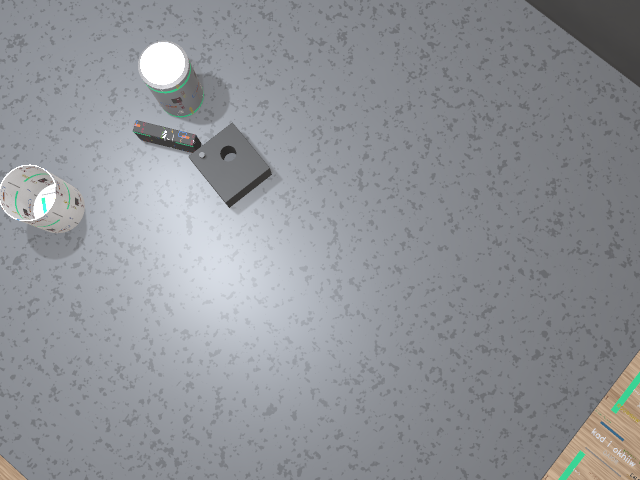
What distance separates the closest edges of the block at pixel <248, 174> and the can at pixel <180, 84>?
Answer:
5.7 cm
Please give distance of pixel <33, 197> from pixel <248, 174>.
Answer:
31.2 cm
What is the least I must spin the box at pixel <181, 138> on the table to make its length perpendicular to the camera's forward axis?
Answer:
14 deg
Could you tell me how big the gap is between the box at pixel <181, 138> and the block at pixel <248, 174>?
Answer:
0.5 cm
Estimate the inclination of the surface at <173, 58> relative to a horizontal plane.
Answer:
0 deg
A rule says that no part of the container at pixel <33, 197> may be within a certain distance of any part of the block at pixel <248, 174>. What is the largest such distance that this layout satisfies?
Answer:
16.5 cm
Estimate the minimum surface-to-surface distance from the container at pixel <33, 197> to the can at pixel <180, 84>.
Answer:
17.0 cm
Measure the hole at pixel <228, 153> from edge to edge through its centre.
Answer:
2.3 cm
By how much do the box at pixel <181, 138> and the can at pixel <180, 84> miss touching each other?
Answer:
2.9 cm
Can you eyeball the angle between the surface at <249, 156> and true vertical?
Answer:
90 deg
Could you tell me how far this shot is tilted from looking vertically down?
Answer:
8 deg
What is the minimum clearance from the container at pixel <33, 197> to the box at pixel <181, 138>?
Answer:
11.5 cm
